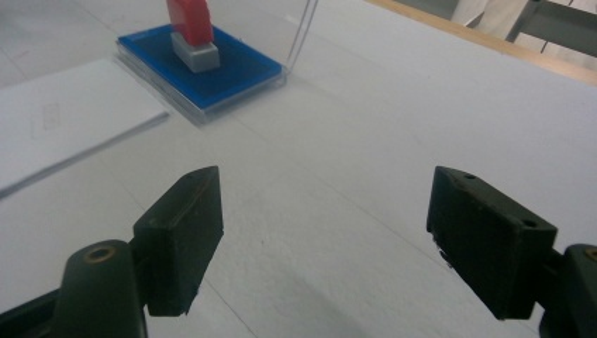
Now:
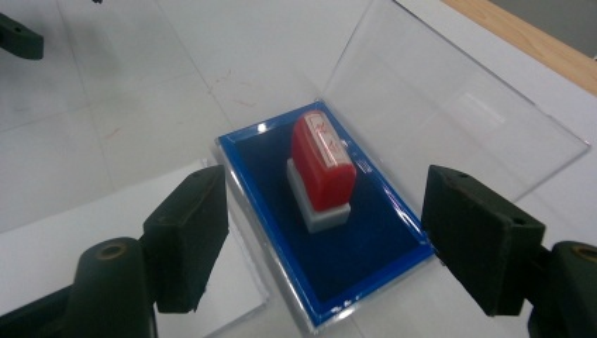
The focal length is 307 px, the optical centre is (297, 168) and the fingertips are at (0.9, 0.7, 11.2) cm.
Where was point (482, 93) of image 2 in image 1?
out of view
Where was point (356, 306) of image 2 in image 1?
[232, 97]
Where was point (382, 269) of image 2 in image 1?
[246, 81]
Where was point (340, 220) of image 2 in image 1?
[214, 62]
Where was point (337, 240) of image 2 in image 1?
[213, 73]
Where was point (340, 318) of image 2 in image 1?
[221, 104]
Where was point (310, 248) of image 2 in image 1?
[195, 79]
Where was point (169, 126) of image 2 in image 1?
[76, 45]
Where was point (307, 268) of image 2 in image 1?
[193, 86]
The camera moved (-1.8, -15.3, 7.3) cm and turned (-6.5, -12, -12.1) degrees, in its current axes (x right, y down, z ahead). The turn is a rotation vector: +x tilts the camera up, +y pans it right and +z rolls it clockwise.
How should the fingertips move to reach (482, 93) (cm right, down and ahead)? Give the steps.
Match in image 1: out of view, so can't triangulate
Depth ≈ 15.8 cm
Right of the camera = (x - centre x) * depth / focal length = (482 - 297) * 15.8 / 307 = 9.5 cm
Down from the camera = (y - centre y) * depth / focal length = (93 - 168) * 15.8 / 307 = -3.9 cm
From the fingertips = (right, down, depth) - fingertips = (9.5, -3.9, 15.8) - (0.9, 0.7, 11.2) = (8.6, -4.6, 4.6) cm
If I closed now, would that point be between the fingertips? no
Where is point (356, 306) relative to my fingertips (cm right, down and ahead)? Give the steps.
Match in image 1: (232, 97)
Lens distortion: small
Without the rotation = (232, 97) rotated by (6.5, 12, 12.1) degrees = (316, 55)
Parallax in y = 55 - 306 = -251 px
Pixels from centre = 55 - 168 = -113 px
Depth = (focal length * move down - pixels from centre * move ahead) / parallax = (307 * (-15.3) - (-113) * 7.3) / (-251) = (-4697.1 - (-824.9)) / (-251) = -3872.2 / (-251) = 15.4 cm
Right of the camera = (x - centre x) * depth / focal length = (356 - 297) * 15.4 / 307 = 3.0 cm
Down from the camera = (y - centre y) * depth / focal length = (306 - 168) * 15.4 / 307 = 6.9 cm
From the fingertips = (right, down, depth) - fingertips = (3.0, 6.9, 15.4) - (0.9, 0.7, 11.2) = (2.1, 6.2, 4.2) cm
If I closed now, would that point be between the fingertips? no
